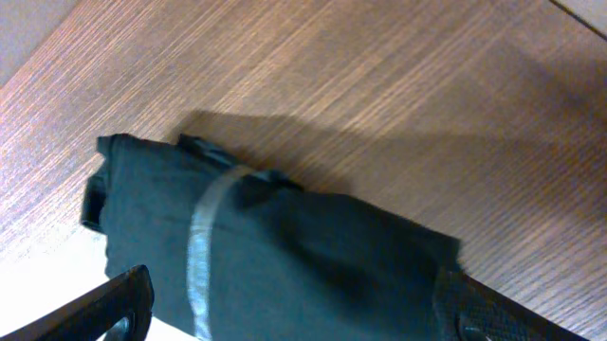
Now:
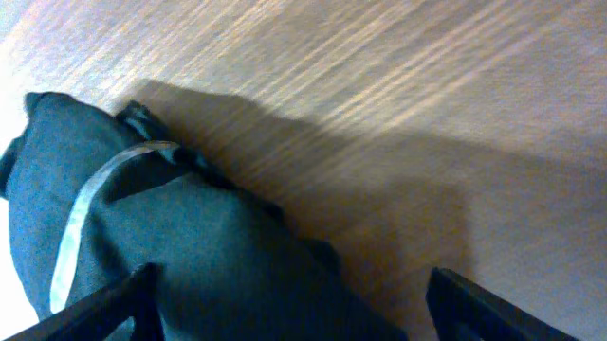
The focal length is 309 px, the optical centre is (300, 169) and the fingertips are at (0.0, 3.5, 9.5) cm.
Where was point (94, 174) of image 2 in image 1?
[203, 197]
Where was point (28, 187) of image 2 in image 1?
[134, 215]
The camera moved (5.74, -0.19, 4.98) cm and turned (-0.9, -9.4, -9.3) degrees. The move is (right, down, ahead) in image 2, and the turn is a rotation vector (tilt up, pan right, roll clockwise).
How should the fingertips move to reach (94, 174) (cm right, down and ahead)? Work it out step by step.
Match in image 1: (203, 197)
Lens distortion: small
Without the rotation = (203, 197) rotated by (0.9, 9.4, 9.3) degrees = (254, 180)
Disparity in x = 254 - 94 = 160 px
Pixels from centre = 254 - 300 = -46 px
Depth = (focal length * move right - pixels from centre * move ahead) / disparity = (309 * 5.74 - (-46) * 4.98) / 160 = (1773.66 - (-229.08)) / 160 = 2002.74 / 160 = 12.5 cm
Right of the camera ≈ -8.5 cm
Down from the camera ≈ 0.2 cm
From the fingertips = (right, down, depth) - fingertips = (-8.5, 0.2, 12.5) - (0.0, 3.5, 9.5) = (-8.5, -3.3, 3.0) cm
Is that point where the fingertips would close? no
